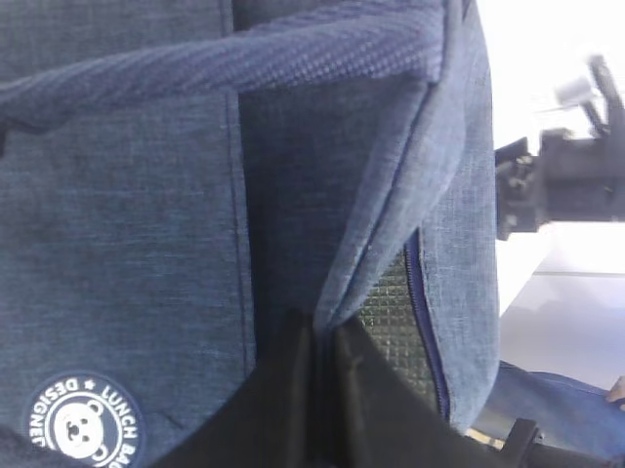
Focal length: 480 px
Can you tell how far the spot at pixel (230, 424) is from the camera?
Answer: About 2.8 in
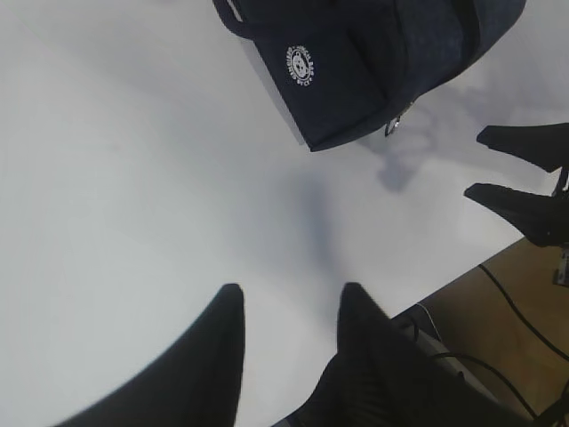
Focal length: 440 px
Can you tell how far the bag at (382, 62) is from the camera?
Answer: About 11.5 in
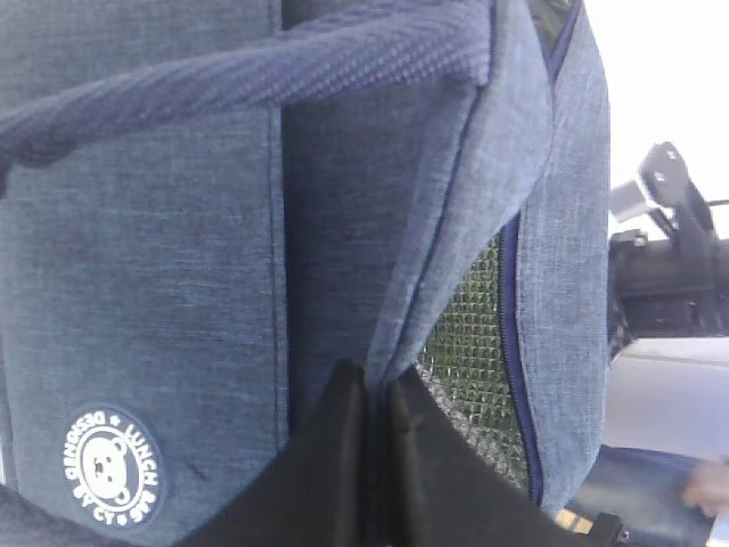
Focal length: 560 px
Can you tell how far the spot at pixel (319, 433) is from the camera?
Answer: About 3.4 in
